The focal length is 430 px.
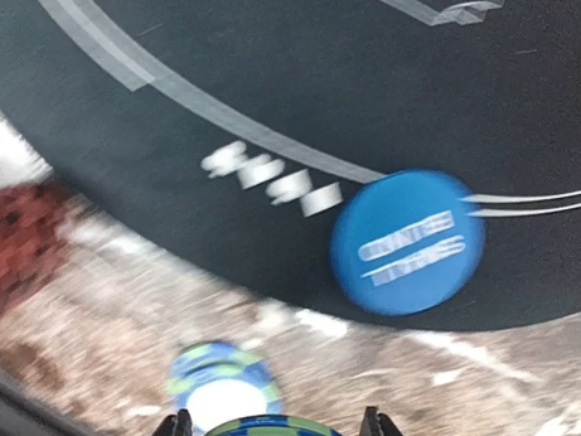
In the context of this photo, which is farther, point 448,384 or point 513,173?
point 448,384

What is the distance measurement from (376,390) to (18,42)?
7.25 inches

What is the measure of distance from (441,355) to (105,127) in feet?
0.481

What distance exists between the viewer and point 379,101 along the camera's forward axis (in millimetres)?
129

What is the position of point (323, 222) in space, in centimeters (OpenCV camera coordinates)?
(1.0, 0.1, 13.8)

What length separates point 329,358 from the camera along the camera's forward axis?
15.3cm

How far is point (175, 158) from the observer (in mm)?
131

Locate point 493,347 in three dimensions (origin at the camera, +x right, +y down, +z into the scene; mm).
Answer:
(81, 51, 155)

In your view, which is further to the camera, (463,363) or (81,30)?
(463,363)

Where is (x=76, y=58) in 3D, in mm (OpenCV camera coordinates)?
(-69, -52, 122)

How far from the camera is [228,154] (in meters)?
0.132

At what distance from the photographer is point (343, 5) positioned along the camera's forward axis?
0.121m

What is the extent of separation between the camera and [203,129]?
0.425ft

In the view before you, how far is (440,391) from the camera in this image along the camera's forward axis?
15.9cm

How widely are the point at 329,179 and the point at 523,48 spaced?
0.082 meters

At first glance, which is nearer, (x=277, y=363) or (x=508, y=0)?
(x=508, y=0)

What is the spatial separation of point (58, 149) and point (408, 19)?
0.122 metres

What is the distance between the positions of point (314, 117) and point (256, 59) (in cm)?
2.5

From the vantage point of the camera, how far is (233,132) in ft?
0.427

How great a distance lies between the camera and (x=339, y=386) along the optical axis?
0.157 metres

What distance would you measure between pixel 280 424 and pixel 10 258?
0.293 feet
